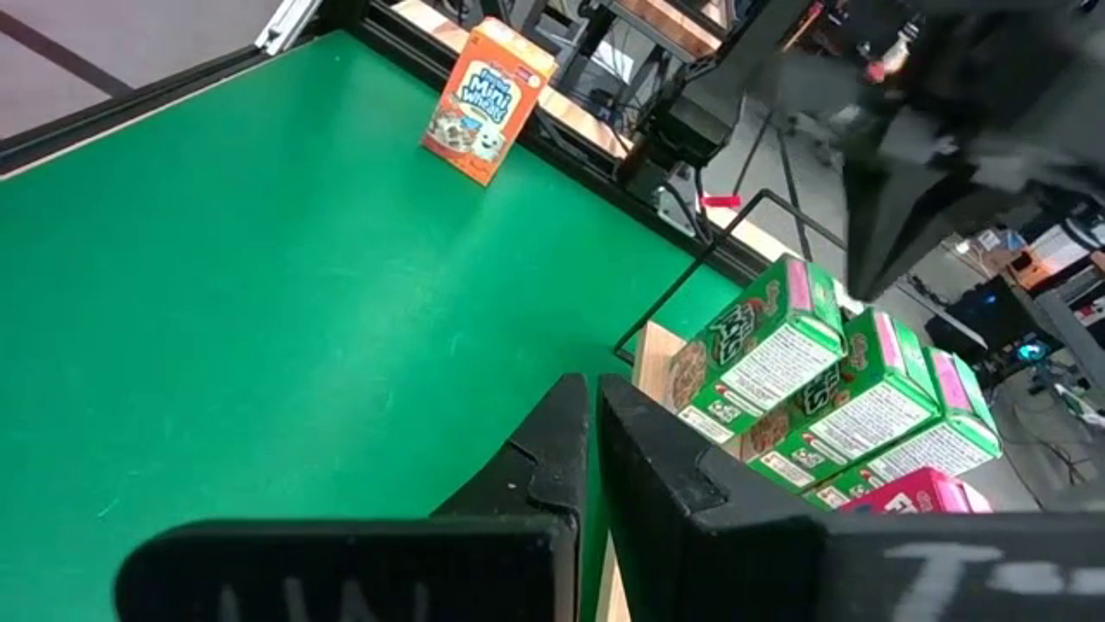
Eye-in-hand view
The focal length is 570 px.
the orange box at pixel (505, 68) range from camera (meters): 0.467
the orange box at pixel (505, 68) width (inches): 2.9
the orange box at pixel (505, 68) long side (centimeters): 12.5
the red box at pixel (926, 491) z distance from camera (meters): 0.268
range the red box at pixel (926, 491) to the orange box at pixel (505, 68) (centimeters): 41.2
